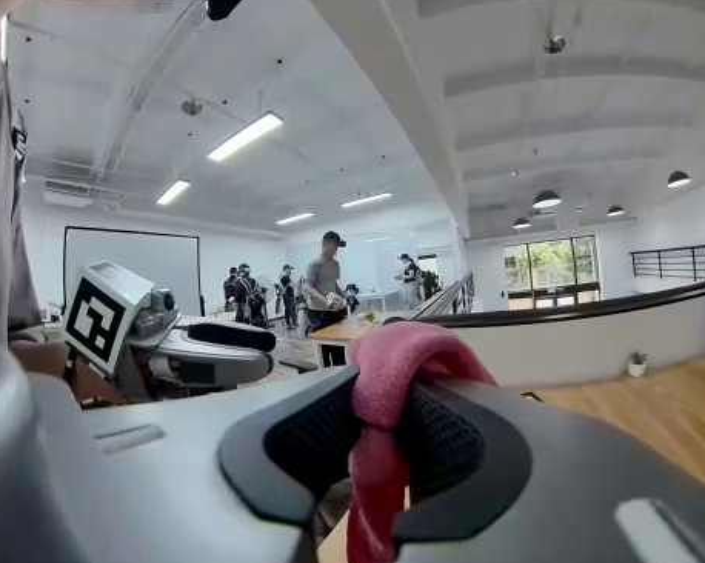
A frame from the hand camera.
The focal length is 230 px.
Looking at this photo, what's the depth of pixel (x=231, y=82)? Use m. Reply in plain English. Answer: It's 2.14 meters away.
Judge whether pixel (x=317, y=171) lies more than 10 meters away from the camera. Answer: no
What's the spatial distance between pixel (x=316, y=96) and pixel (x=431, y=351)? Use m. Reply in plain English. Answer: Best guess: 3.61 meters.
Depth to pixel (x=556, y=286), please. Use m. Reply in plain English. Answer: 4.99 meters from the camera.
